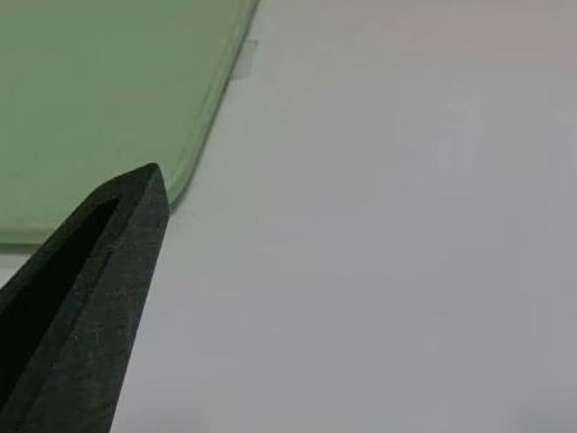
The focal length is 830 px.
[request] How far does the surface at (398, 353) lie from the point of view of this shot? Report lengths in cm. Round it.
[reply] 23
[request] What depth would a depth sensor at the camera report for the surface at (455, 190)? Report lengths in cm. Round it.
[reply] 27
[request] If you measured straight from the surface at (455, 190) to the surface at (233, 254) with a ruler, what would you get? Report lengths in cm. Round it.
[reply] 8
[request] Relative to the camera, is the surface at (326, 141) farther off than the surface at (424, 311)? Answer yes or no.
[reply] yes
